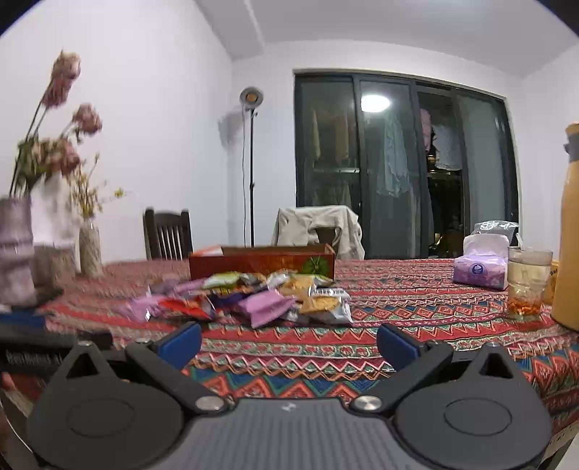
the surface at (404,108) distance from viewpoint:
214 centimetres
the surface at (232,291) vs the surface at (402,50) closest:
The surface at (232,291)
camera range to the surface at (351,122):
224 centimetres
the surface at (275,165) vs the surface at (168,114) depth delta:
96 centimetres
real distance the surface at (351,122) to the surface at (275,165):
85 centimetres
